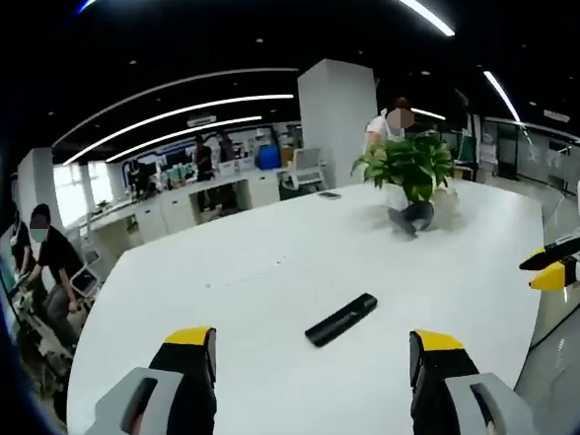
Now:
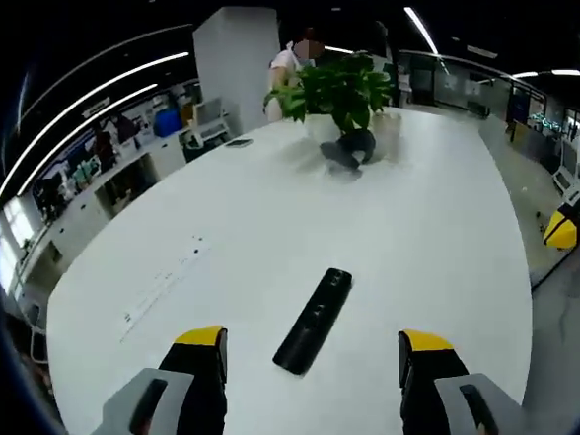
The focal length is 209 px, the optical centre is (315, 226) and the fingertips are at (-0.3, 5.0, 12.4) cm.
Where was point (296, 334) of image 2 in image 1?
[328, 323]
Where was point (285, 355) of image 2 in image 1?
[314, 333]
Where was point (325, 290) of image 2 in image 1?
[356, 304]
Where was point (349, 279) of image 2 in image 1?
[375, 303]
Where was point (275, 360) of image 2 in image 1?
[306, 333]
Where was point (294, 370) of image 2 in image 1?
[316, 342]
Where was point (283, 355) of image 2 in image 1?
[313, 332]
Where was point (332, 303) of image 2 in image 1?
[359, 313]
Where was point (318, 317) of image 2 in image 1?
[347, 318]
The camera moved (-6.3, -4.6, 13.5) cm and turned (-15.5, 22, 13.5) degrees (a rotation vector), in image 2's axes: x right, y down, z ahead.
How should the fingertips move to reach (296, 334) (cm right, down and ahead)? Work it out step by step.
Match in image 1: (328, 323)
Lens distortion: small
Without the rotation = (328, 323) rotated by (15.5, -22, -13.5) degrees = (263, 266)
Disparity in y = 266 - 334 = -68 px
Pixels from centre = 266 - 226 = 40 px
Depth = (focal length × move down - pixels from centre × move ahead) / disparity = (209 × (-4.6) - 40 × 13.5) / (-68) = (-961.4 - 540) / (-68) = -1501.4 / (-68) = 22.1 cm
Right of the camera ≈ -2.2 cm
Down from the camera ≈ 12.6 cm
From the fingertips = (right, down, depth) - fingertips = (-2.2, 12.6, 22.1) - (-0.3, 5.0, 12.4) = (-1.9, 7.6, 9.7) cm
Would the fingertips close on that exact spot? no
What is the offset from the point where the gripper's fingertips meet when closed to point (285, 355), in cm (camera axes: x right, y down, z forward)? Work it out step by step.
Match in image 1: (314, 333)
Lens distortion: too large to triangulate
Estimated depth ≈ 20.2 cm
Right of the camera ≈ -3.3 cm
Down from the camera ≈ 14.6 cm
From the fingertips = (right, down, depth) - fingertips = (-3.3, 14.6, 20.2) - (-0.3, 5.0, 12.4) = (-3.0, 9.6, 7.8) cm
Would the fingertips close on that exact spot? no
